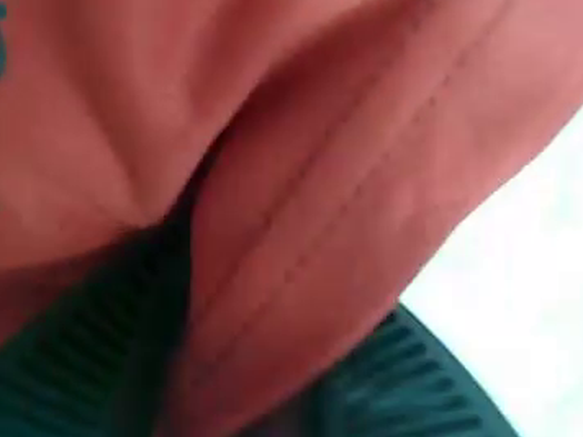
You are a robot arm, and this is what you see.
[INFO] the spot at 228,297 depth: 10.7 centimeters.
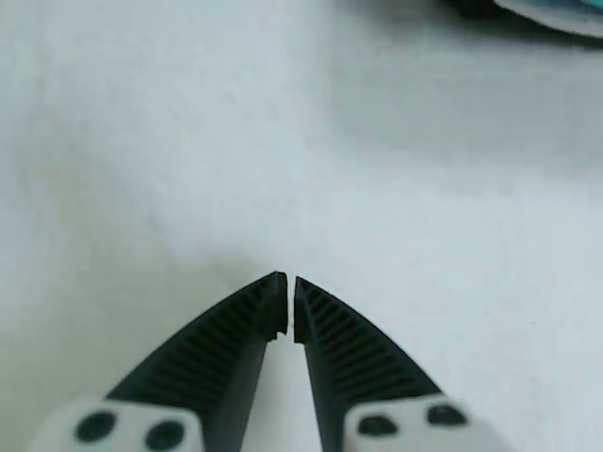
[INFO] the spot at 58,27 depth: 17.2 centimeters.
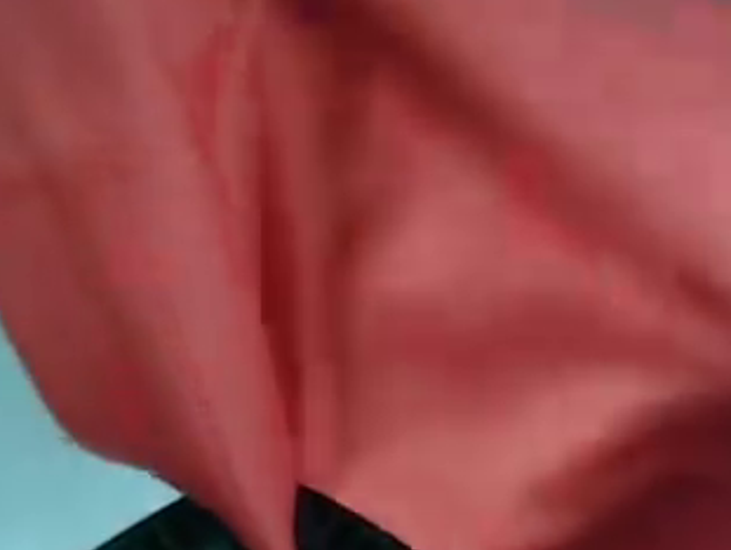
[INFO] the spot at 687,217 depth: 16.2 centimeters.
